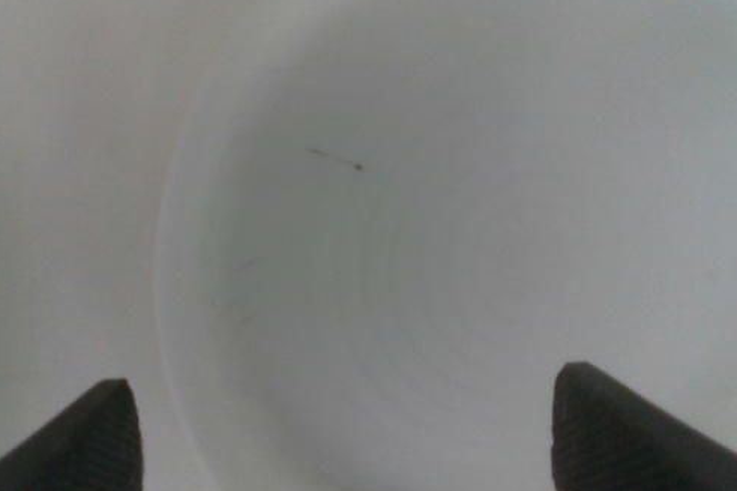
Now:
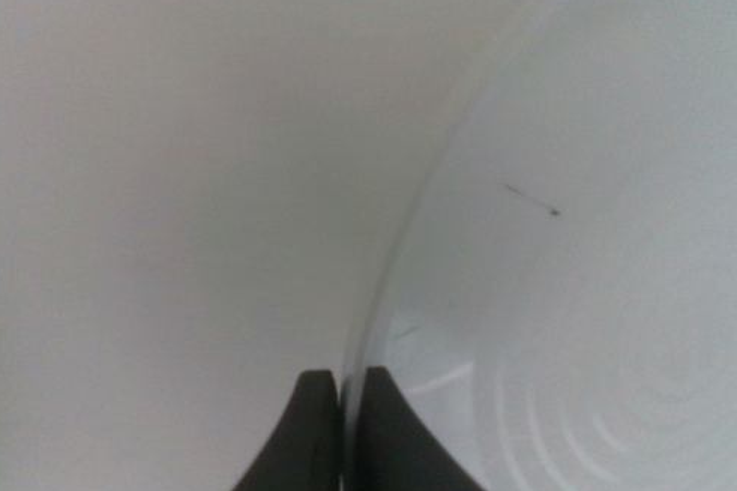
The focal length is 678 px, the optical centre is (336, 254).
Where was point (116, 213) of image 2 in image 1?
[194, 149]
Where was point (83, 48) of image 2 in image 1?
out of view
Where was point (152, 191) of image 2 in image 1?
[236, 129]
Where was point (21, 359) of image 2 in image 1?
[72, 298]
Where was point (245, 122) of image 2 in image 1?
[345, 64]
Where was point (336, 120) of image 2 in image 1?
[441, 74]
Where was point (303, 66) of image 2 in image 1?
[415, 10]
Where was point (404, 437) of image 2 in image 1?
on the gripper
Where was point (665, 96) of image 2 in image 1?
out of view
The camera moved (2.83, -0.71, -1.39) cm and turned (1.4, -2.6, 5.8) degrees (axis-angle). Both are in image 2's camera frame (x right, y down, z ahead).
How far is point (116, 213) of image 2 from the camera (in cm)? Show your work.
Match in image 1: (194, 149)
Lens distortion: small
With the camera's turn undone = (194, 149) rotated by (-1.4, 2.6, -5.8) degrees = (217, 180)
Parallax in x = 217 - 116 = 101 px
Pixels from centre = 217 - 336 = -119 px
Depth = (focal length * move right - pixels from centre * move ahead) / parallax = (678 * 2.83 - (-119) * (-1.39)) / 101 = (1918.74 - 165.41) / 101 = 1753.33 / 101 = 17.4 cm
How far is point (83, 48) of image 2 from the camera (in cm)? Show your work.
Match in image 1: out of view, so can't triangulate
Estimated depth ≈ 16.8 cm
